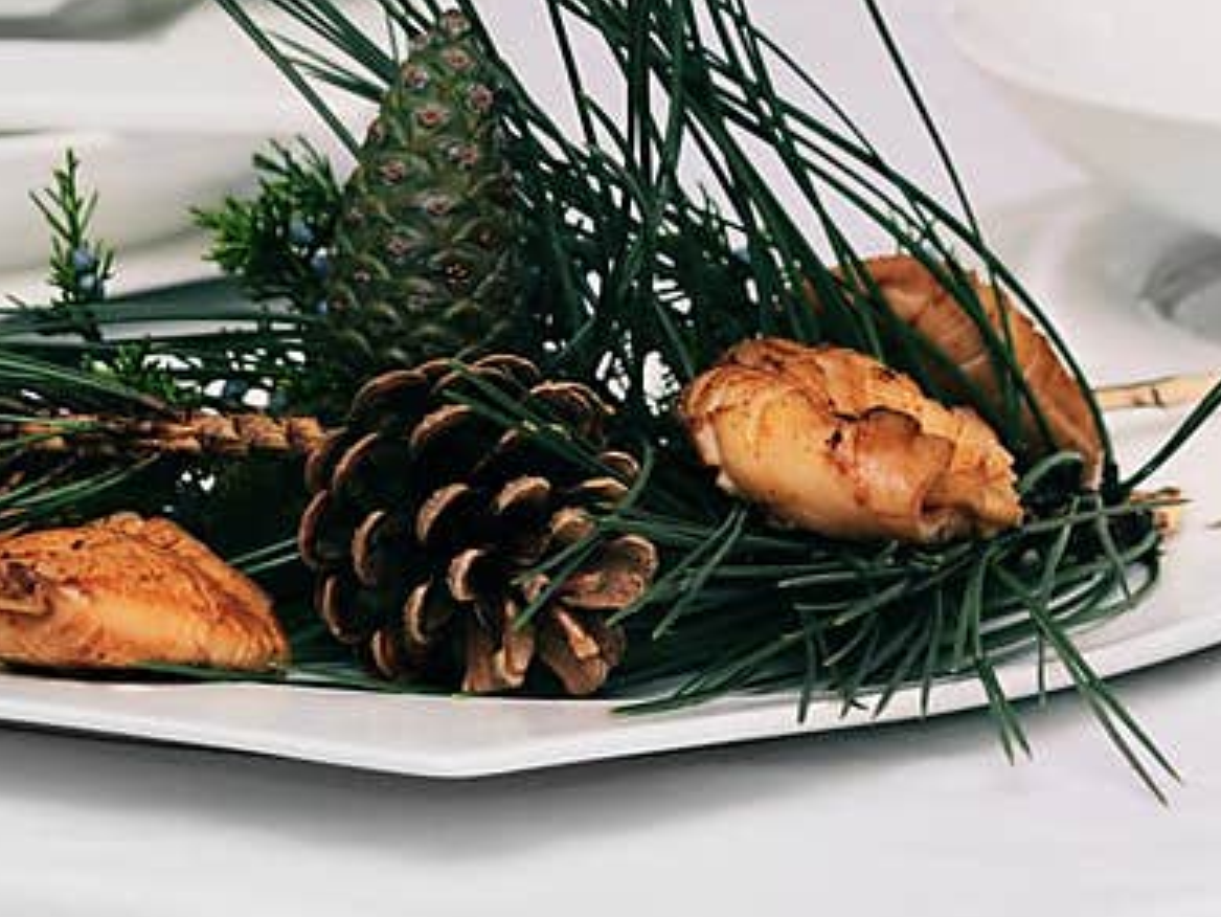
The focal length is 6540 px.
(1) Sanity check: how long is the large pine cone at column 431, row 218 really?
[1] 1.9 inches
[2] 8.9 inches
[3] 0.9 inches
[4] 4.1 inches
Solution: 1
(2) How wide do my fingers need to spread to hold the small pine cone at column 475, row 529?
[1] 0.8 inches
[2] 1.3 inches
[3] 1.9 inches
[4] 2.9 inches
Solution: 3
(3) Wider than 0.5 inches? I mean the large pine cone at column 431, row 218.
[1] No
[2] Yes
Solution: 2
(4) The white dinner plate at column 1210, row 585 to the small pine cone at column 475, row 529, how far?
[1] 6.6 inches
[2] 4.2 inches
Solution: 2
